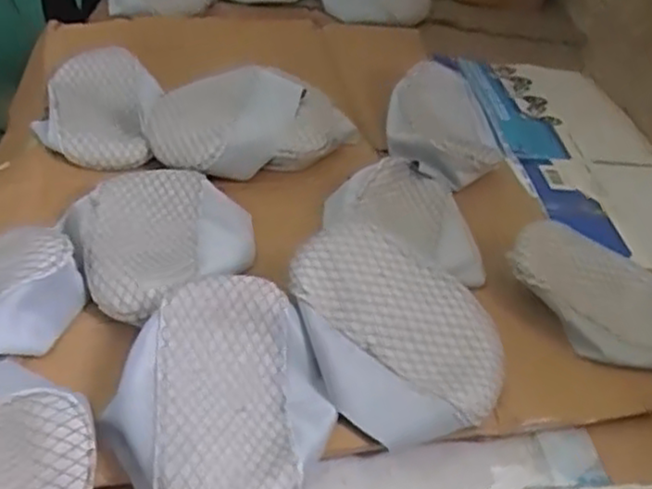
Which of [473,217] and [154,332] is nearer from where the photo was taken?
[154,332]

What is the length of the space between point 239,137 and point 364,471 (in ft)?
1.99

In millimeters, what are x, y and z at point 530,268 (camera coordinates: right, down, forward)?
(287, 33, 1007)

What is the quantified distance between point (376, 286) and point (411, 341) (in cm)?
7.9

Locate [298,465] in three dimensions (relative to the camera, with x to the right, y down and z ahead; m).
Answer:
(-0.027, 0.223, 0.731)

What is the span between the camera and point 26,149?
45.39 inches

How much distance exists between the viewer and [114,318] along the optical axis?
899 millimetres

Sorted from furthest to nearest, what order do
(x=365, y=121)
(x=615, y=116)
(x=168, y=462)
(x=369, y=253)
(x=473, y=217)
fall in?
1. (x=365, y=121)
2. (x=615, y=116)
3. (x=473, y=217)
4. (x=369, y=253)
5. (x=168, y=462)

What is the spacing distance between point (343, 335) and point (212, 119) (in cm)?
53.3

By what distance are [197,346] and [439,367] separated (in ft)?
0.93

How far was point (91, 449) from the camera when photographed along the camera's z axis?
70.1cm

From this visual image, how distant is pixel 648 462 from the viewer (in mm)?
854

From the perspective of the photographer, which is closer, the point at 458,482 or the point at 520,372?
the point at 458,482

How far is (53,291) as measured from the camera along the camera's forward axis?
2.735ft

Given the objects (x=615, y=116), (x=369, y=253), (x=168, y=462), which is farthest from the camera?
(x=615, y=116)

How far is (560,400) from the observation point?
885 millimetres

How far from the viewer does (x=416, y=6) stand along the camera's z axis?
1837mm

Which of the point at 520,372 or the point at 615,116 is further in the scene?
the point at 615,116

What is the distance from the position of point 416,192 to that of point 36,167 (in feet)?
1.97

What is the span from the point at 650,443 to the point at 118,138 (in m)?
0.87

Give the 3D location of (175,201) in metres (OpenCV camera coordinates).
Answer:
(-0.215, -0.062, 1.041)

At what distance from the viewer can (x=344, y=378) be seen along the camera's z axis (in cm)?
83.9

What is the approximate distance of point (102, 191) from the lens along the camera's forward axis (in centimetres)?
103.2
